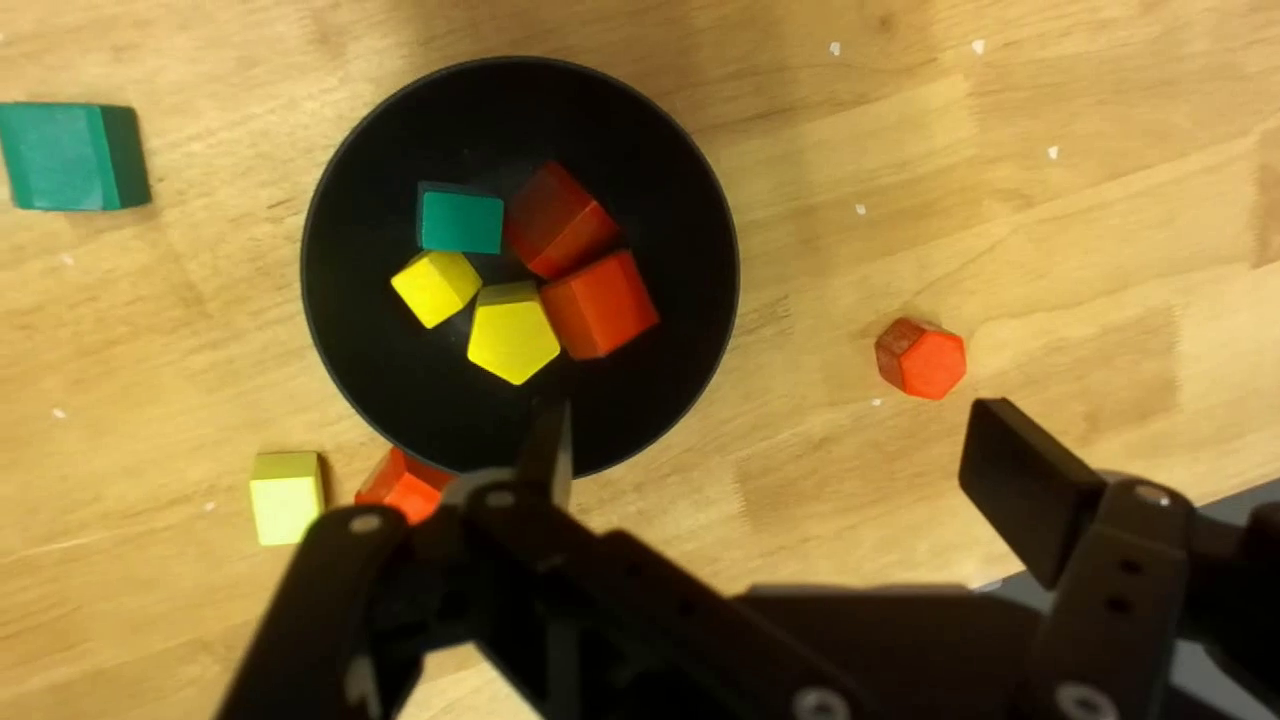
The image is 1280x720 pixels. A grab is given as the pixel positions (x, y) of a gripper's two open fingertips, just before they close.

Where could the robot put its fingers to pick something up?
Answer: [[879, 399], [942, 305]]

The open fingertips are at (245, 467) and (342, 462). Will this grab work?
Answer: Yes

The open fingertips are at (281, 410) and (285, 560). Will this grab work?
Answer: Yes

